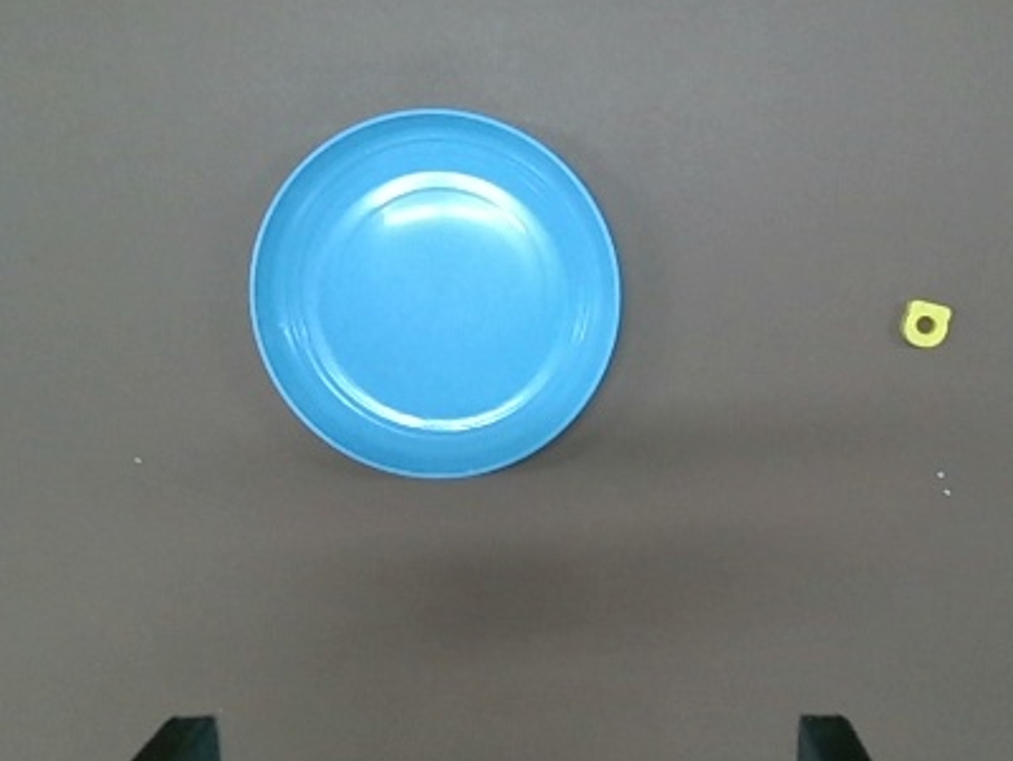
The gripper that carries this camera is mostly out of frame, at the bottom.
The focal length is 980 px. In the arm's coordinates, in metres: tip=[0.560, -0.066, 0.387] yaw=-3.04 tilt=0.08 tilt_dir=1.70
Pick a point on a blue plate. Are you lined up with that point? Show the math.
Blue plate: pixel (433, 261)
Going straight down, the gripper lands at: (553, 366)
Gap right in the picture ≈ -0.064 m
Gap up in the picture ≈ 0.058 m
Picture right, in the arm's axes = (cos(yaw), sin(yaw)) = (cos(-3.04), sin(-3.04)) = (-0.995, -0.101)
Picture up, in the arm's axes = (-sin(yaw), cos(yaw)) = (0.101, -0.995)
Move = gap right * picture right + gap up * picture up = -0.064 * (-0.995, -0.101) + 0.058 * (0.101, -0.995) = (0.070, -0.051) m
Goal = tip + move = (0.560, -0.066) + (0.070, -0.051) = (0.630, -0.117) m
Length of the move = sqrt(0.070^2 + (-0.051)^2) = 0.087 m
Lined up (within 0.02 m)? 0.087 >= 0.02, so no
